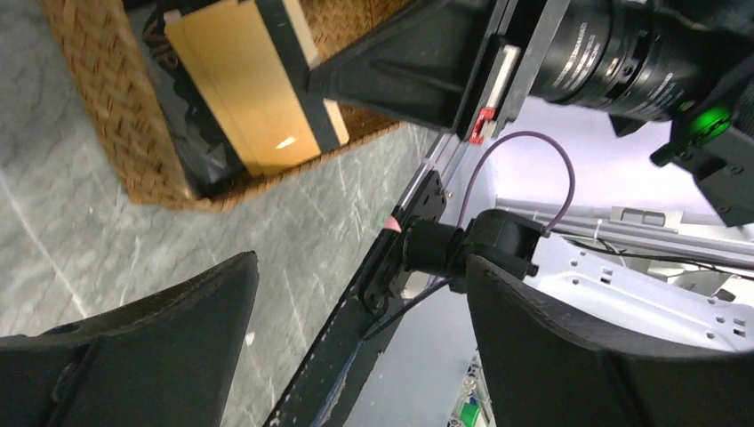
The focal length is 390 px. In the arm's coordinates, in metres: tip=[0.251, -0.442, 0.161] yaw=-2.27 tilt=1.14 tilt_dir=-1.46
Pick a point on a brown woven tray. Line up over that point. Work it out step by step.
Brown woven tray: at (90, 24)
Spot straight below the gripper: (166, 220)
Offset right in the picture ≈ -0.048 m
Offset up in the picture ≈ 0.090 m
Picture right, in the arm's axes = (cos(yaw), sin(yaw)) = (cos(-2.27), sin(-2.27)) = (-0.644, -0.765)
Picture up, in the arm's axes = (-sin(yaw), cos(yaw)) = (0.765, -0.644)
Move = offset right · picture right + offset up · picture up = -0.048 · (-0.644, -0.765) + 0.090 · (0.765, -0.644) = (0.100, -0.021) m
New position = tip + move = (0.251, -0.442) + (0.100, -0.021) = (0.351, -0.463) m
Length of the move = √(0.100² + (-0.021)²) = 0.102 m
Already lined up (within 0.02 m)? 0.102 ≥ 0.02, so no
